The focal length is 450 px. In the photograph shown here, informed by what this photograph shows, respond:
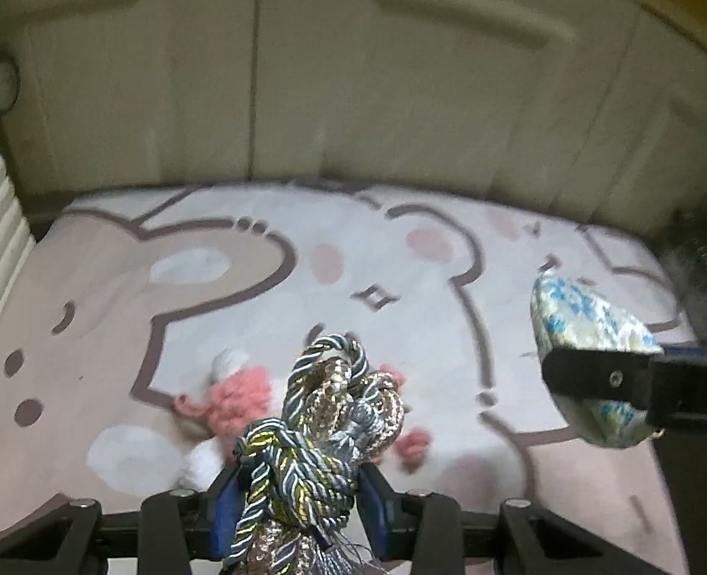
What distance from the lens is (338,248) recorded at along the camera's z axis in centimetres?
39.9

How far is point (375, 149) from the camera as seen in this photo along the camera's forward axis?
443mm

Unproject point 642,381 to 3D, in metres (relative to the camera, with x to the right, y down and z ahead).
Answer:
(0.094, 0.025, 0.122)

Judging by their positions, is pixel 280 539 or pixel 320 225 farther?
pixel 320 225

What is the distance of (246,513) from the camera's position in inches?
4.62

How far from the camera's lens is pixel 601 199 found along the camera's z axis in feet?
1.679

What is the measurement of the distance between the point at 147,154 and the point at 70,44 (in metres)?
0.142

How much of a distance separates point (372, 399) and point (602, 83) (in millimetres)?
439

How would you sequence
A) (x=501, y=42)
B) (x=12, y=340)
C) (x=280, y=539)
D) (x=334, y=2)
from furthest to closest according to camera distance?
(x=501, y=42), (x=334, y=2), (x=12, y=340), (x=280, y=539)

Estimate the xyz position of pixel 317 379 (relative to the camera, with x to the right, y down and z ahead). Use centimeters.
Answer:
(-1.2, 3.0, 14.4)

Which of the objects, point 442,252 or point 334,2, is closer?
point 334,2

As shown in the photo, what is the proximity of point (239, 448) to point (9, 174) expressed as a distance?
43.9 centimetres

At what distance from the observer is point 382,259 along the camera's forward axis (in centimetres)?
40.0

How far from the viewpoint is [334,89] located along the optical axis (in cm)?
39.0

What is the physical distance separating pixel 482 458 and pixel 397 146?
304 mm

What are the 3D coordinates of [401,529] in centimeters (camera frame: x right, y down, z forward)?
(1.2, 5.4, 9.2)

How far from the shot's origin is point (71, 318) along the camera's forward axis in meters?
0.306

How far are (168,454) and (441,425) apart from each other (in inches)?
7.11

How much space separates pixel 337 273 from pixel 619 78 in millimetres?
369

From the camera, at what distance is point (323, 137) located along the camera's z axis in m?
0.428

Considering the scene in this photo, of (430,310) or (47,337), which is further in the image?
(430,310)

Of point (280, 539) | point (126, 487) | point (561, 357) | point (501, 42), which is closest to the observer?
point (280, 539)

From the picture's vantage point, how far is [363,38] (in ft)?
1.157
